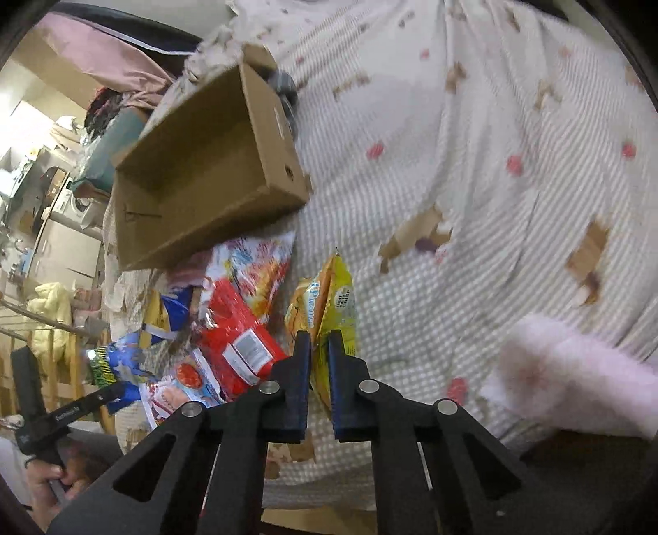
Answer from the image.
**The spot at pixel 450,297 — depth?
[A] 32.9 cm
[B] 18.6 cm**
[B] 18.6 cm

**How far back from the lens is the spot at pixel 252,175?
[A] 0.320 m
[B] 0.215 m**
[A] 0.320 m

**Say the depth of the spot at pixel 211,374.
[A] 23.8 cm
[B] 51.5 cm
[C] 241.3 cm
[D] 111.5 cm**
[A] 23.8 cm

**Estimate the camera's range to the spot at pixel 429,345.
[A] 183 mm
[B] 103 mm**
[A] 183 mm

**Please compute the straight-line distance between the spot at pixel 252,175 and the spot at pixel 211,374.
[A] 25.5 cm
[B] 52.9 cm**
[A] 25.5 cm

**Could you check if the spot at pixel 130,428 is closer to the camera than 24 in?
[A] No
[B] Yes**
[B] Yes

